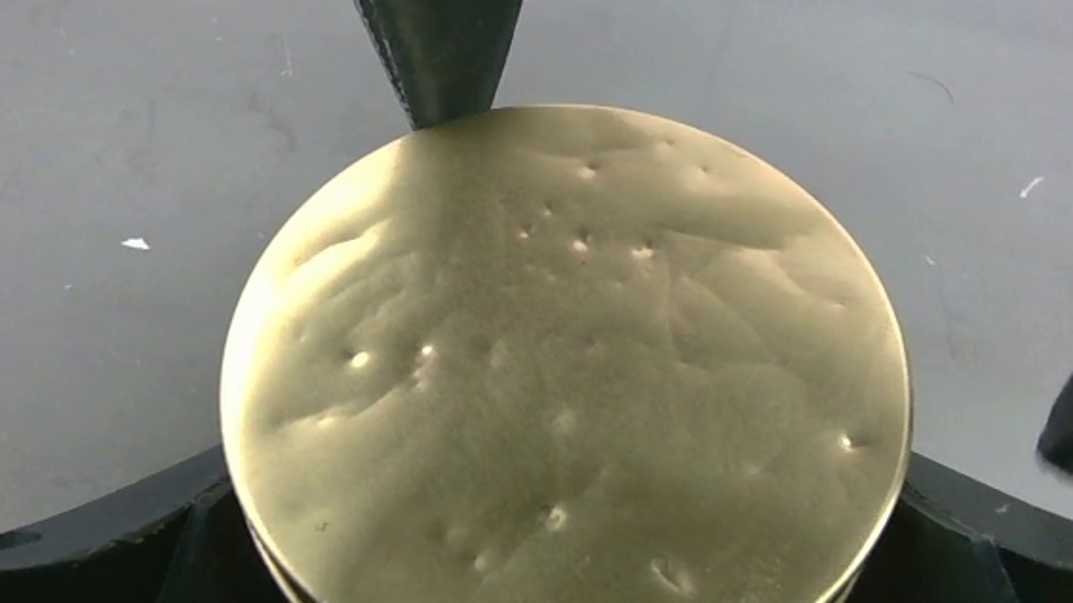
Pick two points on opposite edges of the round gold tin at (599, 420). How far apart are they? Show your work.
Actual size ≈ 7.7 cm
Edges: (221, 420), (910, 420)
Size in pixels = 910 − 221 = 689 px
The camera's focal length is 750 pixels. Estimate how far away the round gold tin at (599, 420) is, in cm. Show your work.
Depth = focal length × actual size / size in pixels = 750 × 7.7 / 689 = 8.4 cm
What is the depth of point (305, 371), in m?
0.09
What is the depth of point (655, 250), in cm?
9.5
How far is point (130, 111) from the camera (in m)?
0.20
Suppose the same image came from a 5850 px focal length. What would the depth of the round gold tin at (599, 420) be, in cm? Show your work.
Depth = focal length × actual size / size in pixels = 5850 × 7.7 / 689 = 65.4 cm
